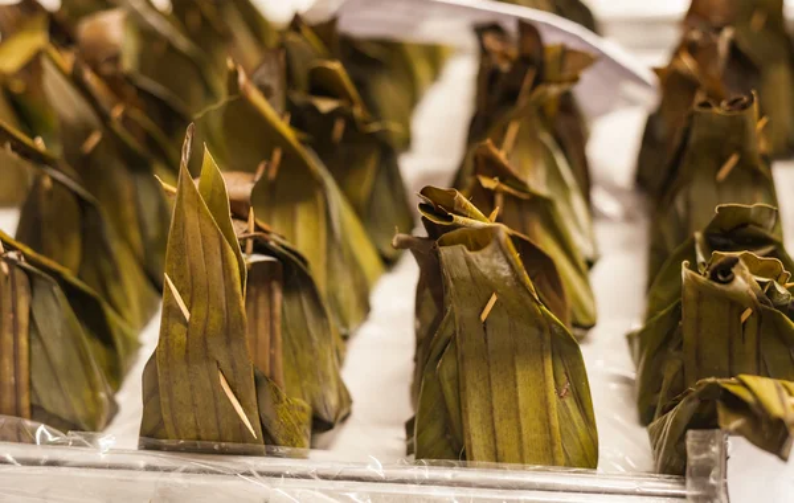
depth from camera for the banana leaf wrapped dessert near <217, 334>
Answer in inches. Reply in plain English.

The z-distance from the camera to the banana leaf wrapped dessert near <217, 334> is 21.7 inches.

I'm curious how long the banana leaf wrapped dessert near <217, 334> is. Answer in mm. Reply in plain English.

End to end, the banana leaf wrapped dessert near <217, 334> spans about 125 millimetres.

